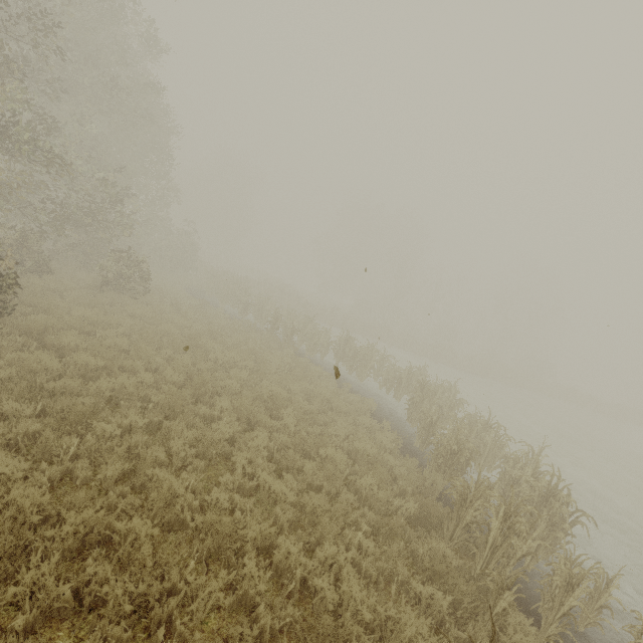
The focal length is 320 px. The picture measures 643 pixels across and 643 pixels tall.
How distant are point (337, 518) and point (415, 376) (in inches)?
398

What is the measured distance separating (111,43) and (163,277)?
12433 mm

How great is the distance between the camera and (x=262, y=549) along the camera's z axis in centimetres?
498

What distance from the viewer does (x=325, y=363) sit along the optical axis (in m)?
17.4

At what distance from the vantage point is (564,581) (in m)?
5.18

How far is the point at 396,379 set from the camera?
608 inches

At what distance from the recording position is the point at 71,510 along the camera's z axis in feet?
13.2

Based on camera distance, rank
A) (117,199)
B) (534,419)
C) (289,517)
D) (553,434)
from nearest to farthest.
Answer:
(289,517) → (117,199) → (553,434) → (534,419)

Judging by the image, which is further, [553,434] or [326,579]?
[553,434]

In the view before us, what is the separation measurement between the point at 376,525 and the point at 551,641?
2839 millimetres

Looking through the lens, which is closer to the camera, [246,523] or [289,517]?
[246,523]

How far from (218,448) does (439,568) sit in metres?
4.57

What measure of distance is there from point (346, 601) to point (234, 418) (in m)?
4.45

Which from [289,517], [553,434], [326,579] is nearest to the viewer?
[326,579]

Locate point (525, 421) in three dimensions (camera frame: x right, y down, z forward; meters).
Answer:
(13.66, 6.68, 21.48)

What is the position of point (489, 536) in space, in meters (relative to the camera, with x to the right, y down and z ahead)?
(2.91, 3.71, 5.56)

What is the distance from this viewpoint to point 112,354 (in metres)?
8.55

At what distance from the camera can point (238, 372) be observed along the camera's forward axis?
10.2 meters

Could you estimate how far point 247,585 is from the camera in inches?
163

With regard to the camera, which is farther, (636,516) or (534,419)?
(534,419)

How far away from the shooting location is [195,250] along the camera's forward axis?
28.9 meters

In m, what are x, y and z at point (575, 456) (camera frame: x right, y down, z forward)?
(13.86, 7.38, 17.56)
